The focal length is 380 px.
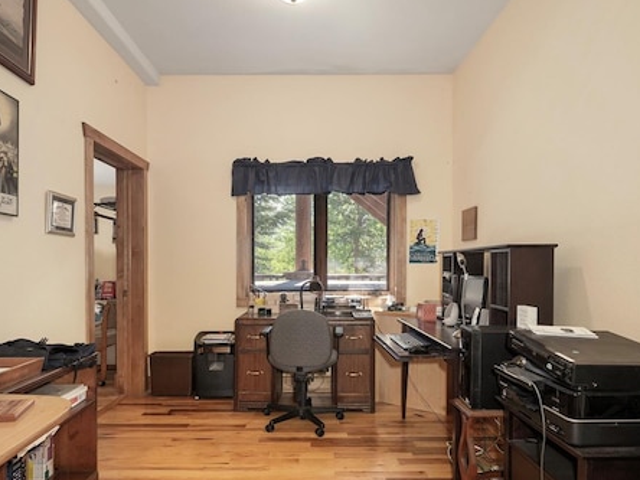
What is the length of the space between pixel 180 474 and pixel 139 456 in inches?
17.5

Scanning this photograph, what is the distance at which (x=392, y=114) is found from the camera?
393cm

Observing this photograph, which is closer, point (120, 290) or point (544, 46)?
point (544, 46)

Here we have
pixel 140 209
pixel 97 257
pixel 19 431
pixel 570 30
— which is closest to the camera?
pixel 19 431

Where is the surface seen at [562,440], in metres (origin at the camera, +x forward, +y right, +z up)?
(1.30, 0.88, -0.72)

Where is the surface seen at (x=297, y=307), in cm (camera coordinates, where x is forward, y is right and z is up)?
(373, -21, -67)

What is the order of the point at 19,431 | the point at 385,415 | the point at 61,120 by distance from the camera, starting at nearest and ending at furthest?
the point at 19,431, the point at 61,120, the point at 385,415

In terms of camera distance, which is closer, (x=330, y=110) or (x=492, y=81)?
(x=492, y=81)

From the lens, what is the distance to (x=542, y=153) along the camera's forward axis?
232 centimetres

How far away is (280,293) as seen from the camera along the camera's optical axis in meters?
3.84

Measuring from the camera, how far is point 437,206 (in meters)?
3.88

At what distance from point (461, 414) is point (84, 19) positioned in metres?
3.73

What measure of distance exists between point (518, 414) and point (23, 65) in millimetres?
3174

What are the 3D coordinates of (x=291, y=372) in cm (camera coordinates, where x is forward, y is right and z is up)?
(296, -22, -104)

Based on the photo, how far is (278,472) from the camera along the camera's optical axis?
241 cm

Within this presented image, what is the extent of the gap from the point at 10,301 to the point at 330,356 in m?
2.07

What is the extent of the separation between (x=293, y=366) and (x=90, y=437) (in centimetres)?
135

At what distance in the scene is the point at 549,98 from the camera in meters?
2.26

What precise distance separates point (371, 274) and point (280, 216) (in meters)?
1.14

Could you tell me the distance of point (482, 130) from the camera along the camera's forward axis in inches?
125

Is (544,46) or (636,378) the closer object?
(636,378)

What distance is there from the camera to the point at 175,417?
10.8 feet

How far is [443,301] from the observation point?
10.6 feet
